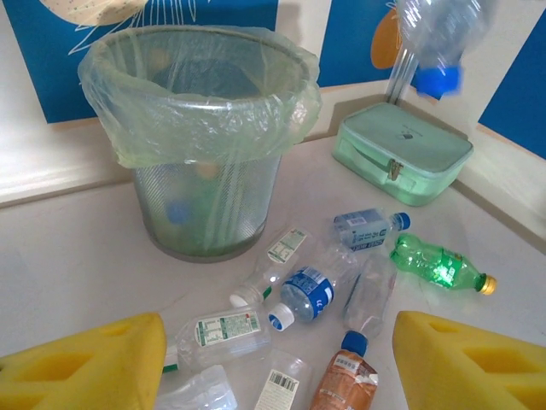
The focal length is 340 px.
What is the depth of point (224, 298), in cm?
48.9
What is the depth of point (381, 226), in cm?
56.7
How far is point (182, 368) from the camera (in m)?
0.376
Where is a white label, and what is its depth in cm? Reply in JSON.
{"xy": [285, 248], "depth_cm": 49.9}
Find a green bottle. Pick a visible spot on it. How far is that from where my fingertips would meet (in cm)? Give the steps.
Where the fingertips would meet: pixel (279, 329), depth ≈ 9.4 cm
Green bottle: pixel (438, 265), depth ≈ 52.5 cm
Ahead = object depth − fingertip depth = 52.5 − 9.4 = 43.1 cm
Right of the fingertips ≈ 25.9 cm
Down from the fingertips ≈ 6.0 cm
Straight-line distance = √(ahead² + right² + down²) = √(43.1² + 25.9² + 6.0²) = 50.6 cm
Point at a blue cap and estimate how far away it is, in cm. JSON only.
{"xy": [355, 342], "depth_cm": 42.2}
